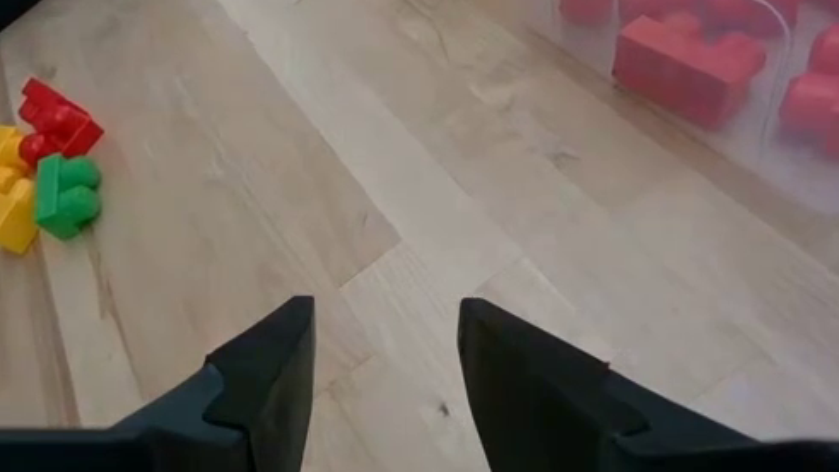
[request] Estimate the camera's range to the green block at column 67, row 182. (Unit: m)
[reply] Around 0.431 meters.
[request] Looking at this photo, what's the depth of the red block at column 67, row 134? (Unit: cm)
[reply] About 46.8 centimeters from the camera.
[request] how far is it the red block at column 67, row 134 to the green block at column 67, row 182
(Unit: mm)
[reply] About 60 millimeters.
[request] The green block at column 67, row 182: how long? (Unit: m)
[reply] Somewhere around 0.064 meters.
